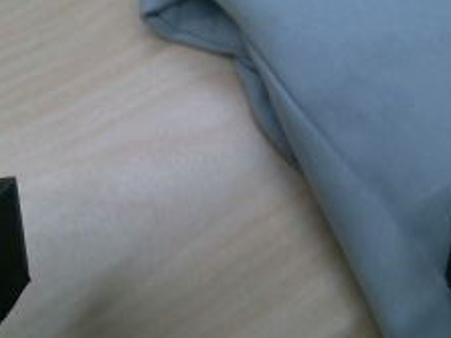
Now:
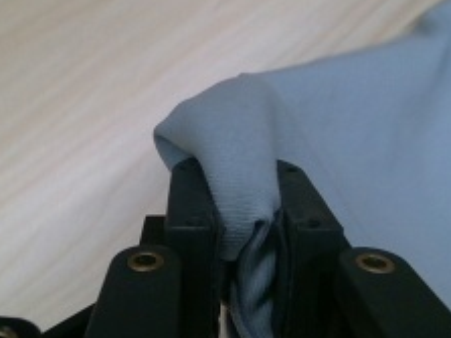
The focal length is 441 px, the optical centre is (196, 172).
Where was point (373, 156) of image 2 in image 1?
out of view
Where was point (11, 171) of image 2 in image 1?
out of view
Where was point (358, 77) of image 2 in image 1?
out of view
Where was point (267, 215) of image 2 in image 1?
moved
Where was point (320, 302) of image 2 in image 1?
on the gripper
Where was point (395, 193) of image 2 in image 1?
out of view
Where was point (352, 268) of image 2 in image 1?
on the gripper
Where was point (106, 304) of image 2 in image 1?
on the gripper
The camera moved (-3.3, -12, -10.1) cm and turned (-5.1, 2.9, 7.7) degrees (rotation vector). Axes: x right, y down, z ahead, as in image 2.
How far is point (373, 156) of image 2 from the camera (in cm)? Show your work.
Match in image 1: out of view, so can't triangulate
Depth ~ 24.2 cm
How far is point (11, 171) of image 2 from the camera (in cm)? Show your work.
Match in image 1: out of view, so can't triangulate
Depth ~ 26.9 cm
